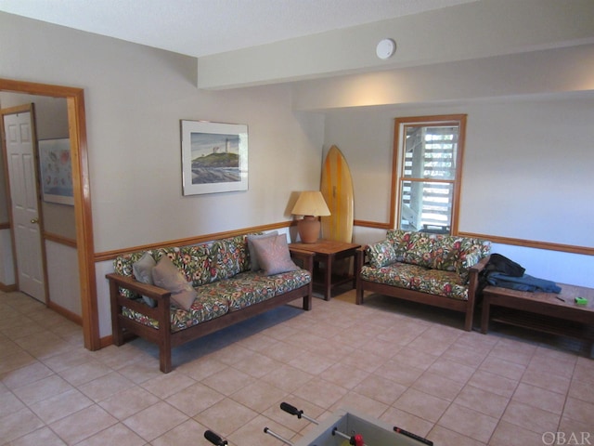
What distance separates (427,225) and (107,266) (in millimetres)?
3491

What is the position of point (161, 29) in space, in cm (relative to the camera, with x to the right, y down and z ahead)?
(-94, -135, 292)

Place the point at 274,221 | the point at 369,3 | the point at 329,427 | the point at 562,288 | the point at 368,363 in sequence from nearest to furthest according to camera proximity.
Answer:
the point at 329,427 < the point at 369,3 < the point at 368,363 < the point at 562,288 < the point at 274,221

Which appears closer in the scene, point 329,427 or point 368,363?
point 329,427

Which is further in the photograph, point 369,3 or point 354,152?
point 354,152

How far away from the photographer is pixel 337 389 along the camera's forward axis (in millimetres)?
2846

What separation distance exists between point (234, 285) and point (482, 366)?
2.11 metres

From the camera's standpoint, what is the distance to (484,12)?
7.58 feet

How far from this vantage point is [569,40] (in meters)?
2.15

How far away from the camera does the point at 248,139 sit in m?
4.51

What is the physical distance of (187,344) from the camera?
351cm

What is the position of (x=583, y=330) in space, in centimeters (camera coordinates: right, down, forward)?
(240, 90, 350)

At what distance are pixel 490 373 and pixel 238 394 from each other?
1857 mm

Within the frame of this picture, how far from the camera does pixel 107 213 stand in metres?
3.36

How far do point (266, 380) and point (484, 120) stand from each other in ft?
11.1

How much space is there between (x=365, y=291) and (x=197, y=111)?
275 centimetres

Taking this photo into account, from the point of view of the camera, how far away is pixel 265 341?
3588 mm

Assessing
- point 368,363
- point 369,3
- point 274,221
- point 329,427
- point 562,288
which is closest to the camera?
point 329,427

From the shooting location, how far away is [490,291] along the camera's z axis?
3723 millimetres

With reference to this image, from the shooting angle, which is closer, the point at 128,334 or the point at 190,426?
the point at 190,426

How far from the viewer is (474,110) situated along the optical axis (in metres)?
4.40

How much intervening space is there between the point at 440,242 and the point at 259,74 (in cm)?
260

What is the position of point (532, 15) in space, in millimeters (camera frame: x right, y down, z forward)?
(1232, -1086, 2189)
